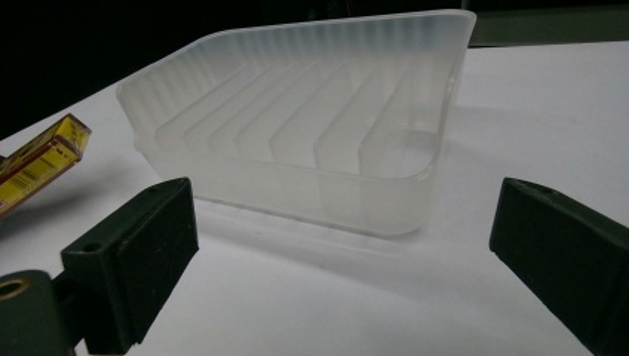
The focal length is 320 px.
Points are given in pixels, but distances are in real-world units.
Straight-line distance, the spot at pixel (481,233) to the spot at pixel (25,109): 119.7 cm.
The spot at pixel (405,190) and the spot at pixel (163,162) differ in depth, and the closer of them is the spot at pixel (405,190).
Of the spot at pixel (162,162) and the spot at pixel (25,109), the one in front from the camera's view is the spot at pixel (162,162).
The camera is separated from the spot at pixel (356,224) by 19.1 cm.
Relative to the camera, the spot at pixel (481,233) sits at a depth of 18.6 cm.
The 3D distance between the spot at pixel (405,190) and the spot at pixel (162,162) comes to 17.8 cm.
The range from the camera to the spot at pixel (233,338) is 16.6 cm.
